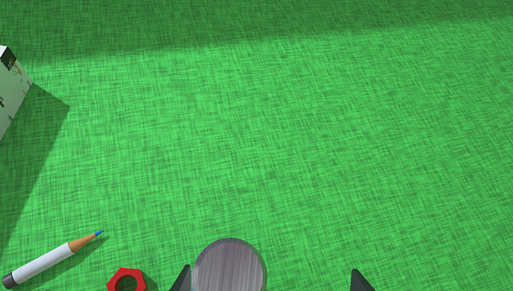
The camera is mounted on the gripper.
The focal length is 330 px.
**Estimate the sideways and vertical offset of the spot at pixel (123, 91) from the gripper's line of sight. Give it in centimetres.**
Left 17.7 centimeters; up 8.9 centimeters.

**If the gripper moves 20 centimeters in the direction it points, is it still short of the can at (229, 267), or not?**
Nope.

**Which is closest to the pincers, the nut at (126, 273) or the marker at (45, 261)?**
The nut.

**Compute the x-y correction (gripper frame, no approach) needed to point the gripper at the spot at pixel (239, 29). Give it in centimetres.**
Left 3.0 centimeters; up 18.6 centimeters.

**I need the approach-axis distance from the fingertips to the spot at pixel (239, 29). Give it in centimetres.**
39.5 centimeters.

